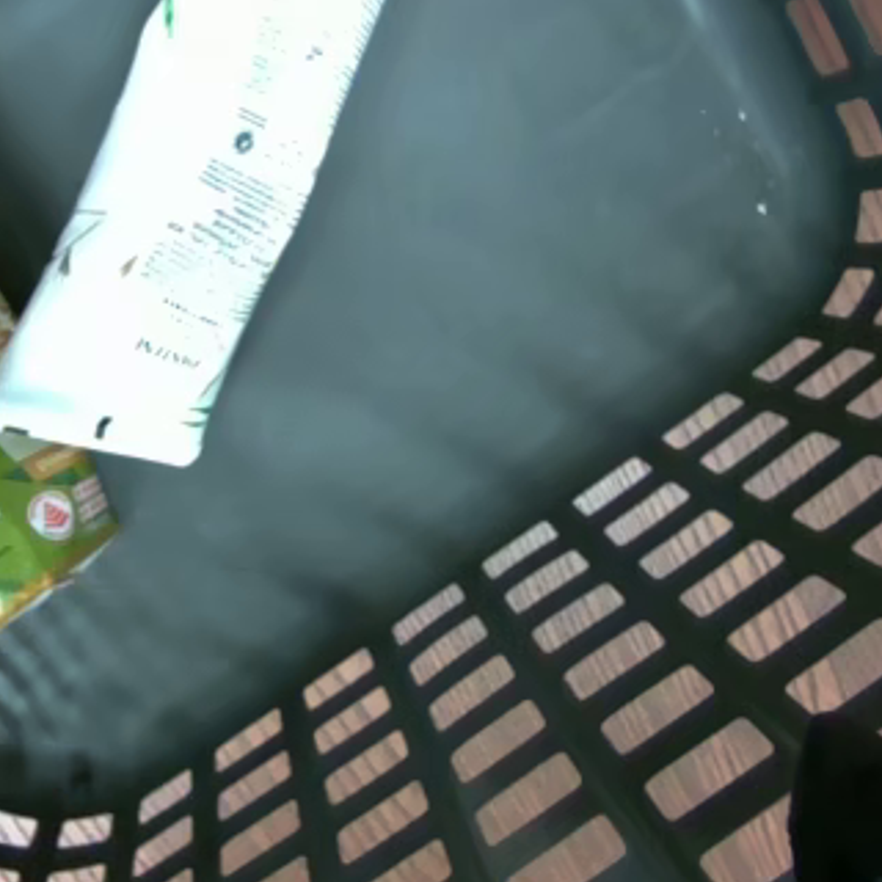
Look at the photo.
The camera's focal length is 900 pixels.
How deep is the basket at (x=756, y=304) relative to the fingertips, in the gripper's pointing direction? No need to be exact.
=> Around 22 centimeters forward.
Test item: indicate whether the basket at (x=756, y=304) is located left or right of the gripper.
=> right
